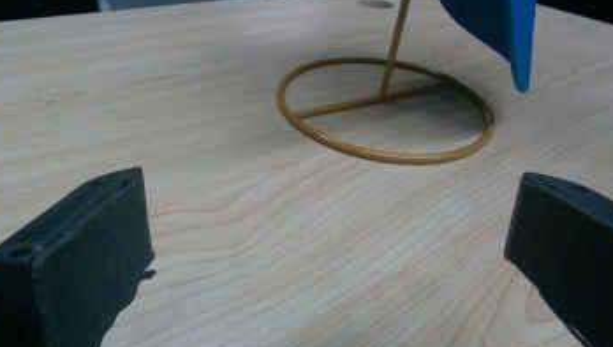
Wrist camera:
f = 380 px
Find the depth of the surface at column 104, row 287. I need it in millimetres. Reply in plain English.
It's roughly 72 mm from the lens.
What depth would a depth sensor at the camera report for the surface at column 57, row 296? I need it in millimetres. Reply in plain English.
The depth is 59 mm.
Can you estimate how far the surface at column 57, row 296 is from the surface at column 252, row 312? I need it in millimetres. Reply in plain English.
About 95 mm apart.
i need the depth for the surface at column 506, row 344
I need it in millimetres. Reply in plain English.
Around 145 mm.
